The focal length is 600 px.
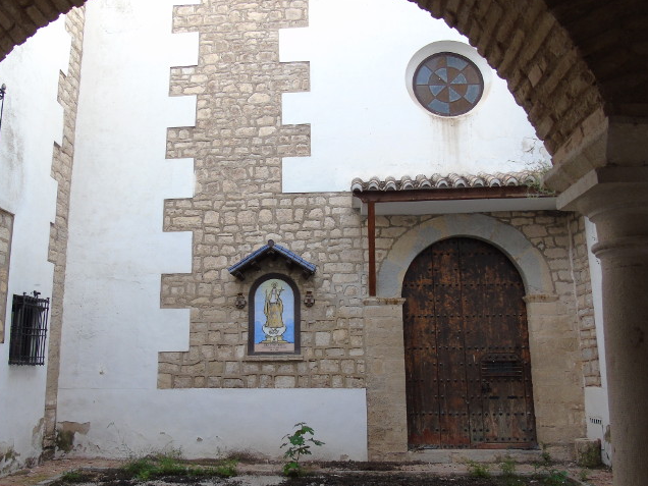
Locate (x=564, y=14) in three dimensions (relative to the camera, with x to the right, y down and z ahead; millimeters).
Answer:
(936, -888, 2382)

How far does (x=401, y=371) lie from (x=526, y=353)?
1.50 m

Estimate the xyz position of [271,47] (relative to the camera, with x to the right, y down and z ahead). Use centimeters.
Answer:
(-69, -257, 784)

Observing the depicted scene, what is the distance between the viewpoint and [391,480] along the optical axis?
5933 mm

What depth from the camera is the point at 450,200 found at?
21.8 ft

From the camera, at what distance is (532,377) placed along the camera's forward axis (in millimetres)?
7030

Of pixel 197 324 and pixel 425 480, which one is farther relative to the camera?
pixel 197 324

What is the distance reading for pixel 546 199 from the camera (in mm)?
6809

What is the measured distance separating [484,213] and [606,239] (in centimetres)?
502

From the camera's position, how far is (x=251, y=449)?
6.89m

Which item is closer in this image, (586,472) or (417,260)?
(586,472)

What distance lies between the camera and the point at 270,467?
6574 millimetres

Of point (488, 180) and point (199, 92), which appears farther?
point (199, 92)

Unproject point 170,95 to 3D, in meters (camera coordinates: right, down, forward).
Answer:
(-2.03, -1.95, 7.83)

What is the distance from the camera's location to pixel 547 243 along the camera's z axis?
7246 mm

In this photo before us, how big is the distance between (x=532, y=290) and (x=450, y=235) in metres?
1.13

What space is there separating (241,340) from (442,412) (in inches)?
98.1

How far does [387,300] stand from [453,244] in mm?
1128

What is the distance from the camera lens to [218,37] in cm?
791

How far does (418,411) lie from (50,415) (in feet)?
14.4

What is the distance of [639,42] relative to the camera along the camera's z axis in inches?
93.1
